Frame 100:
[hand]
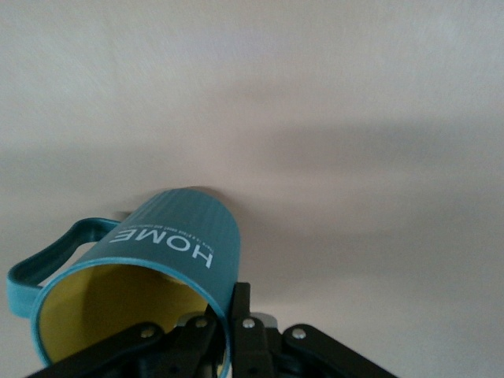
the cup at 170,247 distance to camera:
127 mm
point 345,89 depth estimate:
194 mm
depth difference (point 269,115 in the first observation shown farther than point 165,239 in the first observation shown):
68 mm
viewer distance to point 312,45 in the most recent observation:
186 mm
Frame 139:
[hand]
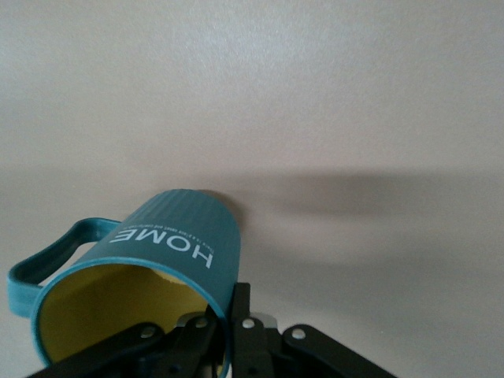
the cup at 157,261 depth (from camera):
116 mm
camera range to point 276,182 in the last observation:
217 mm
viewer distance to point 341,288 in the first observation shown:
237 mm
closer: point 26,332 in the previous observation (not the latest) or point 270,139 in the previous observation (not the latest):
point 270,139 in the previous observation (not the latest)
